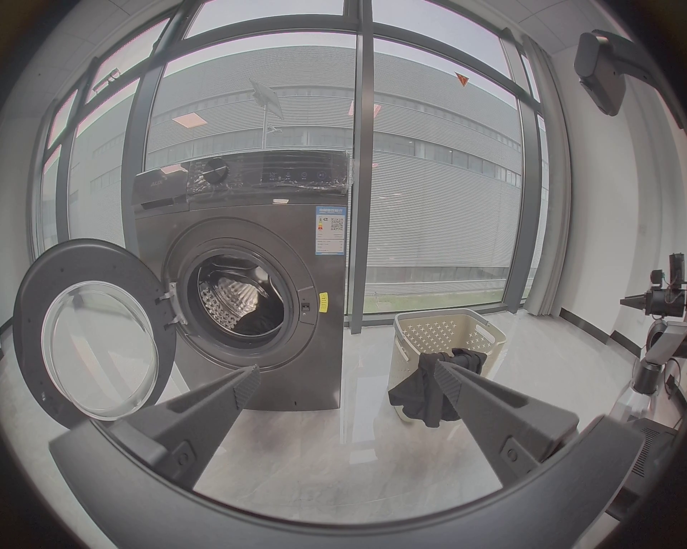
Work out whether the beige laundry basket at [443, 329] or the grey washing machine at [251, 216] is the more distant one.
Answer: The beige laundry basket
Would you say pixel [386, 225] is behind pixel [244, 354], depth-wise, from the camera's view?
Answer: Yep
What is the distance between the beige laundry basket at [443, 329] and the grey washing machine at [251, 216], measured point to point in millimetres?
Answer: Around 799mm
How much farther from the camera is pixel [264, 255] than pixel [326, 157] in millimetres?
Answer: Around 57mm
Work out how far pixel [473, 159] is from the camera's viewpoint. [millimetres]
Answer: Around 1003mm
